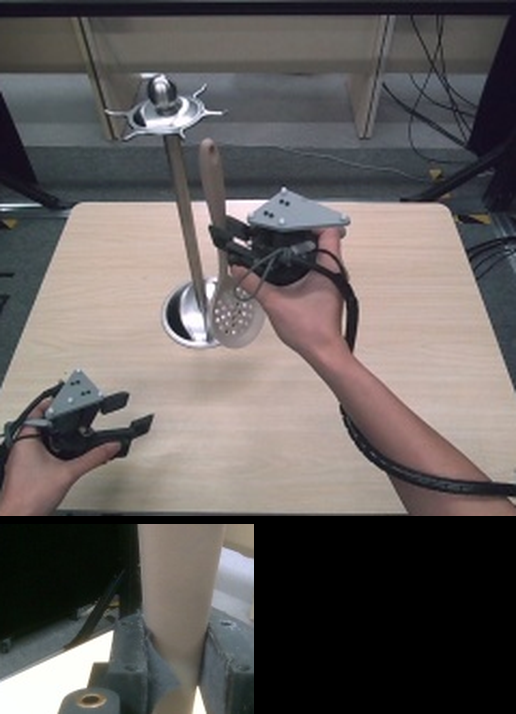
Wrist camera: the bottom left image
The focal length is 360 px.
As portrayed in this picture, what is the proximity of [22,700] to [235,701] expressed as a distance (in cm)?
45.6

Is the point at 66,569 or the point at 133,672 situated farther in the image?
the point at 66,569

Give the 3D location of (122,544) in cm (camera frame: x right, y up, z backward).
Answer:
(-2.0, 32.9, -157.3)

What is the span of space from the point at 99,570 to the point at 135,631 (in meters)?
1.515

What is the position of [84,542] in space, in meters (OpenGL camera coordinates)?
(-0.172, 0.312, -1.466)

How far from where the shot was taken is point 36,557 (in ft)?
4.482

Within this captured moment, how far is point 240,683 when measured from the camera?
0.072 metres

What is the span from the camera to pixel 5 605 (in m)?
1.390

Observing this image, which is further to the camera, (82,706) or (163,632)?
(163,632)

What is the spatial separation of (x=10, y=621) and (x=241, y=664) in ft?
4.755

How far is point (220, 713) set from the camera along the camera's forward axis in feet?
0.258

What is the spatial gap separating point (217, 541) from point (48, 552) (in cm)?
137.1

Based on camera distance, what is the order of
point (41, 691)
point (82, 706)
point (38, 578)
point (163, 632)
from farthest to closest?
point (38, 578), point (41, 691), point (163, 632), point (82, 706)

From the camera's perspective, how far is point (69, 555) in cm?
145.3

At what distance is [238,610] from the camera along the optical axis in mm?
1913

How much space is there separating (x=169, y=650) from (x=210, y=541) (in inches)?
1.28

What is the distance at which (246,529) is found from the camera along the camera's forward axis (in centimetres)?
169.0

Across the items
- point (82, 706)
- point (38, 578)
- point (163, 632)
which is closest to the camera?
point (82, 706)

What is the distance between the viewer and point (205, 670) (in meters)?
0.094

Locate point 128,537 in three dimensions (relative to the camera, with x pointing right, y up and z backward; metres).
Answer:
(0.009, 0.345, -1.516)

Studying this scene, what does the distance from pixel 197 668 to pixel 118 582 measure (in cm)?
156.2

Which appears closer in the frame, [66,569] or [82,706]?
[82,706]

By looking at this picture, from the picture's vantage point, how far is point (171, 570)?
0.077m
